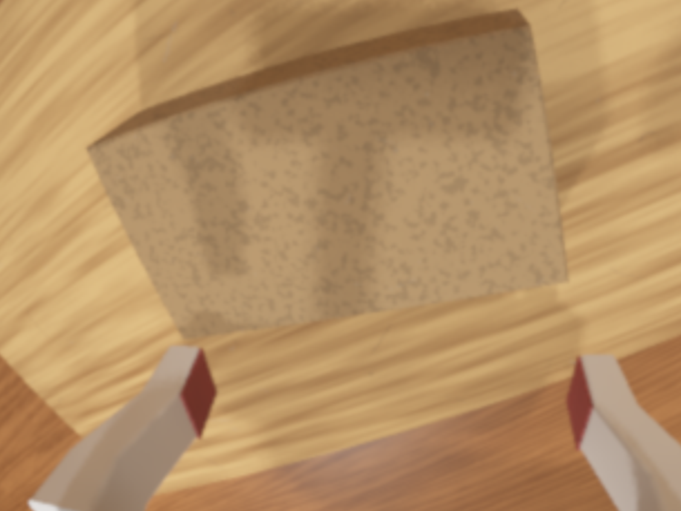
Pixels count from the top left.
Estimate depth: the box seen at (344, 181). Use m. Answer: 0.131 metres
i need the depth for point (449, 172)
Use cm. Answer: 12.5 centimetres
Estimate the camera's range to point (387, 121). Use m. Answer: 0.122 metres
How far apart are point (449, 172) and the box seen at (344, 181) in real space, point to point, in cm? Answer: 2.4 centimetres
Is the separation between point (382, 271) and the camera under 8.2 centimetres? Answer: no
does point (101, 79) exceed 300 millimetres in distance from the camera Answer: no
